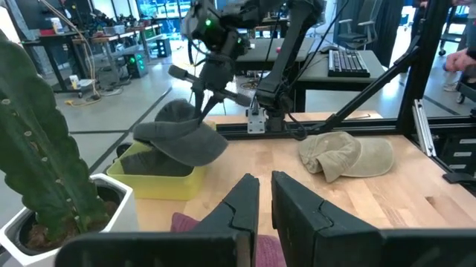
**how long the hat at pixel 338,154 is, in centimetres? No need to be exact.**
Around 21 cm.

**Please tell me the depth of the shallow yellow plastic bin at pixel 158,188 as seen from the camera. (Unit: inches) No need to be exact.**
Around 19 in.

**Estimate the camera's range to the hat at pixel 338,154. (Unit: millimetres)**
Around 530 mm.

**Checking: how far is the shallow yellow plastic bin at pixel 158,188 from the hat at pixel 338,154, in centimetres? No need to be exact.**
Around 39 cm.

